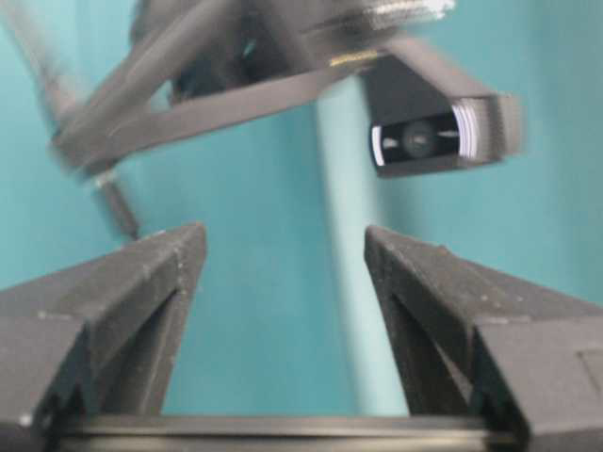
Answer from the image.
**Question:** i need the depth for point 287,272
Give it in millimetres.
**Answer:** roughly 458 mm

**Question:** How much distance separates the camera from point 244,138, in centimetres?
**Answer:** roughly 42.9 cm

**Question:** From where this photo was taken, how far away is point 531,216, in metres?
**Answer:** roughly 0.534 m

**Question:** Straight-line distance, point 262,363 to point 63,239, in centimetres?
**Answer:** roughly 17.4 cm

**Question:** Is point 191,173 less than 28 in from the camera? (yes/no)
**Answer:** yes

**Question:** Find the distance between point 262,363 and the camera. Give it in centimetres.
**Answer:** roughly 43.0 cm

